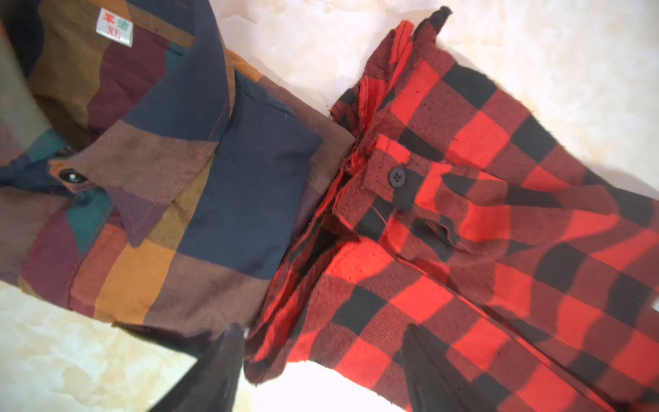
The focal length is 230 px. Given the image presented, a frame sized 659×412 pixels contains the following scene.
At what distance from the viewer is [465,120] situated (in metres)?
0.175

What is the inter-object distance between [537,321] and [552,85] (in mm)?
190

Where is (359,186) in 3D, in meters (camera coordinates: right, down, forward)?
(0.025, -0.012, 0.149)

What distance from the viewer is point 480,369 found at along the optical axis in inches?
8.15

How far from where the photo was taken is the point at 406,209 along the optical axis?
0.154 m

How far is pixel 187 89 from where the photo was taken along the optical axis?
0.131 m

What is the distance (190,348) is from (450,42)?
0.292 metres

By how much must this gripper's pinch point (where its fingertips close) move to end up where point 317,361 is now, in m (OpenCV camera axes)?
(-0.002, 0.073, 0.104)

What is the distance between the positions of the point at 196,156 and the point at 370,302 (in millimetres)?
164

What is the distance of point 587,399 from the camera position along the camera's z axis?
0.215m

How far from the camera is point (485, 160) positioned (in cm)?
18.6

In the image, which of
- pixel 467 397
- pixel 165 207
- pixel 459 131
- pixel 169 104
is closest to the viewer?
pixel 467 397

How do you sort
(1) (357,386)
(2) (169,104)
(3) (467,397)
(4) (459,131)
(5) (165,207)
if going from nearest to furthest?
1. (3) (467,397)
2. (2) (169,104)
3. (5) (165,207)
4. (4) (459,131)
5. (1) (357,386)

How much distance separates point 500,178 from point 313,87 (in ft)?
0.564

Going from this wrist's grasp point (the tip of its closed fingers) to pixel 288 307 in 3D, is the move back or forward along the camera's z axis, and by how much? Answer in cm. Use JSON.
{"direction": "forward", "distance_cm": 6.2}

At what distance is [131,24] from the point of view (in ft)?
0.471

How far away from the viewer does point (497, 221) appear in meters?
0.177

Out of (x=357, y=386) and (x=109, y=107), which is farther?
(x=357, y=386)

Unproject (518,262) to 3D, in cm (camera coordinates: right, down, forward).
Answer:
(17.2, 4.5, 20.0)

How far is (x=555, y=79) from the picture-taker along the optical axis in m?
0.198

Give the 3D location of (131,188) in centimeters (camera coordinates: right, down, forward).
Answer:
(-12.4, -1.1, 15.1)

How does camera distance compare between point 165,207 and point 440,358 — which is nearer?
point 440,358

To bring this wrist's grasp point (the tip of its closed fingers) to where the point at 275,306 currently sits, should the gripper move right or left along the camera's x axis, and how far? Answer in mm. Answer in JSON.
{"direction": "left", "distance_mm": 29}

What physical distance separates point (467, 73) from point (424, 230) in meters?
0.108

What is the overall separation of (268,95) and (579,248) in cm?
28.1

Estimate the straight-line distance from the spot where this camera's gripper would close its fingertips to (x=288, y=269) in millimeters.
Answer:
71

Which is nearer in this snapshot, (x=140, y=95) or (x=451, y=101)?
(x=140, y=95)
